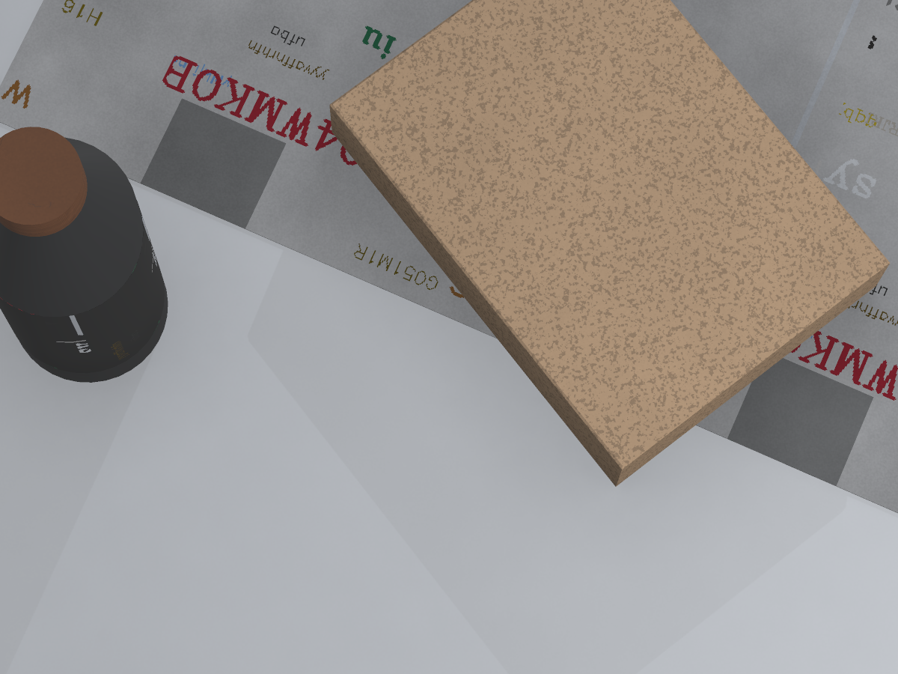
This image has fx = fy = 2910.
Prompt: What is the depth value of the bottle at (75, 258) in cm?
Response: 88.0 centimeters.

Prompt: What is the depth value of the box at (608, 209) in cm?
Response: 98.1 centimeters.

Prompt: What is the depth value of the point at (646, 401) in cm?
Response: 96.6 centimeters.

Prompt: What is the depth value of the point at (741, 272) in cm?
Response: 97.7 centimeters.

